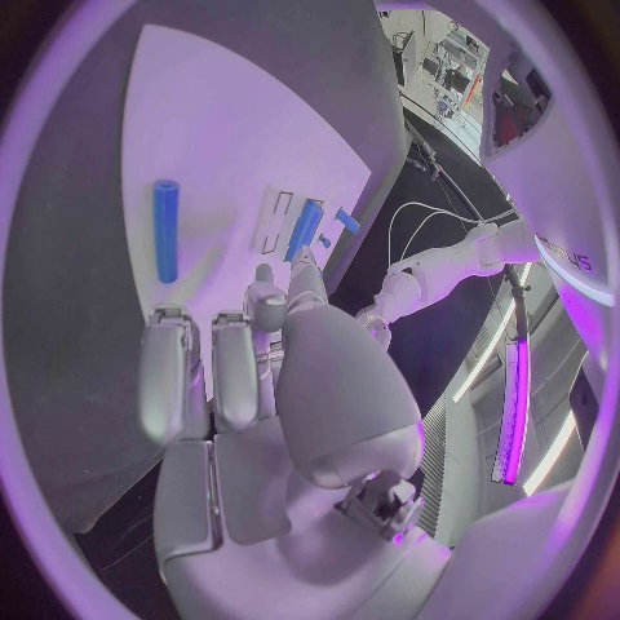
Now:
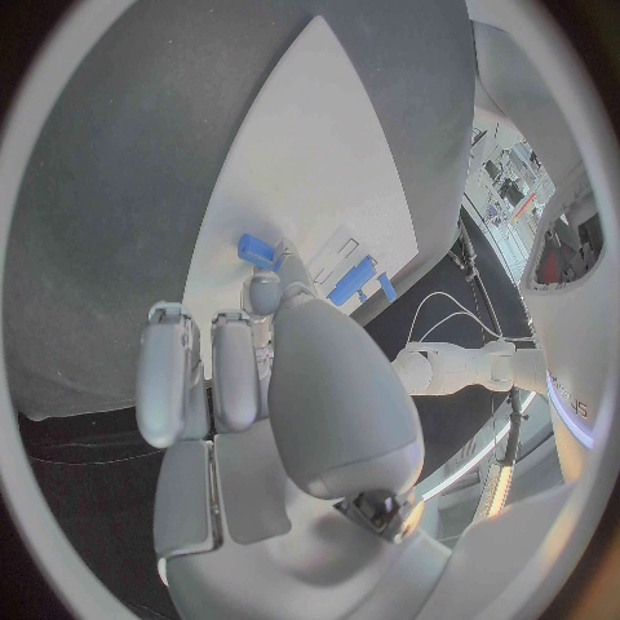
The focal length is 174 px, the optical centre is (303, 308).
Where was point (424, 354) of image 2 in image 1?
[407, 271]
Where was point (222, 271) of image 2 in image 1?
[171, 294]
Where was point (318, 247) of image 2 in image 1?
[253, 219]
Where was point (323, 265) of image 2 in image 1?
[266, 233]
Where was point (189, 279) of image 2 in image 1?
[145, 319]
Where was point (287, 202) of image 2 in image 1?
[198, 197]
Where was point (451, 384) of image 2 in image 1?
[442, 287]
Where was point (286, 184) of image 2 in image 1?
[189, 182]
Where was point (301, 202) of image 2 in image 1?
[213, 188]
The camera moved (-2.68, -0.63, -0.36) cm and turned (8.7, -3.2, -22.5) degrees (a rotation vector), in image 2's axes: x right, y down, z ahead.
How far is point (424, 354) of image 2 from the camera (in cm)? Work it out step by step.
Match in image 1: (407, 271)
Lens distortion: too large to triangulate
Depth by eye ≈ 36.8 cm
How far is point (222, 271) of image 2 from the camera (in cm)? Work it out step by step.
Match in image 1: (171, 294)
Lens distortion: too large to triangulate
Depth by eye ≈ 12.5 cm
